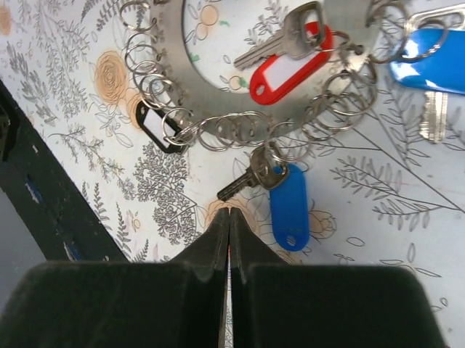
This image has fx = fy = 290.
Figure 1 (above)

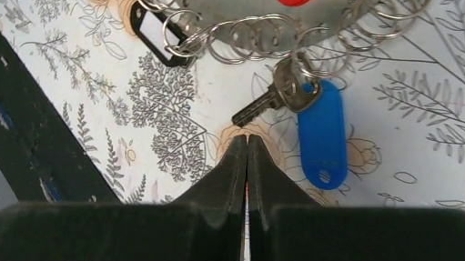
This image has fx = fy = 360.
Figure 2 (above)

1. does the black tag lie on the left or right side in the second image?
left
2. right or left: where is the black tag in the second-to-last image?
left
